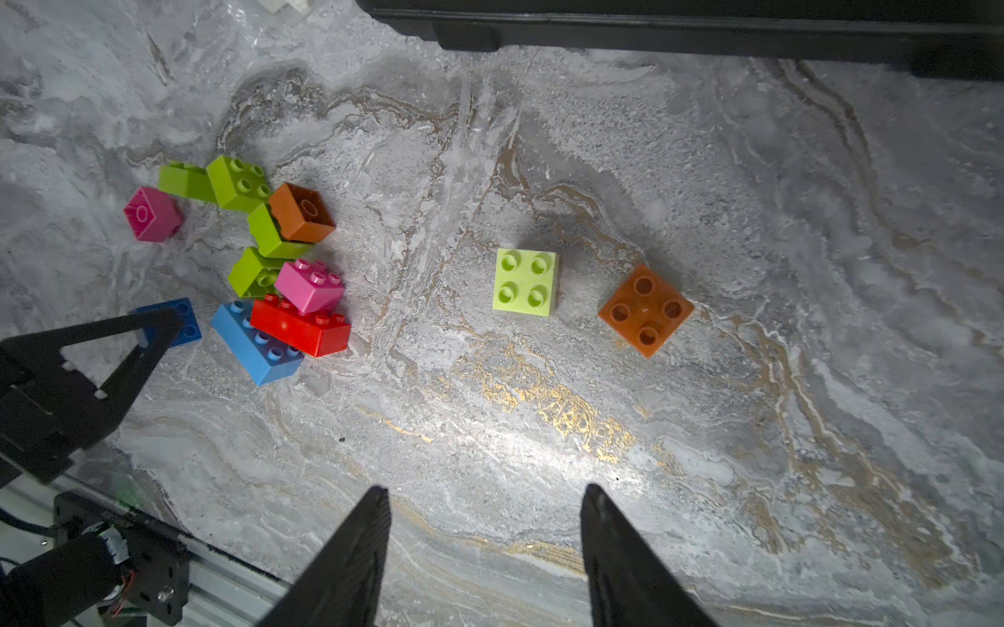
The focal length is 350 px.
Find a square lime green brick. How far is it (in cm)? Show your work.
Pixel: (524, 268)
Edges: (495, 279), (556, 285)
Apparent size = √((556 - 495)² + (285 - 279)²) = 61 px
Real size ≈ 3.3 cm
Distance from the camera = focal length · real size / apparent size = 350 · 3.3 / 61 = 18.9 cm
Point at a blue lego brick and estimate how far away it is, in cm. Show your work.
Pixel: (270, 360)
Edges: (219, 308), (286, 376)
Apparent size = √((286 - 219)² + (376 - 308)²) = 95 px
Real size ≈ 6.8 cm
Distance from the camera = focal length · real size / apparent size = 350 · 6.8 / 95 = 25.1 cm
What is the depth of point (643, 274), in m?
0.17
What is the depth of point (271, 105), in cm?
27.7
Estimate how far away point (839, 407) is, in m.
0.18
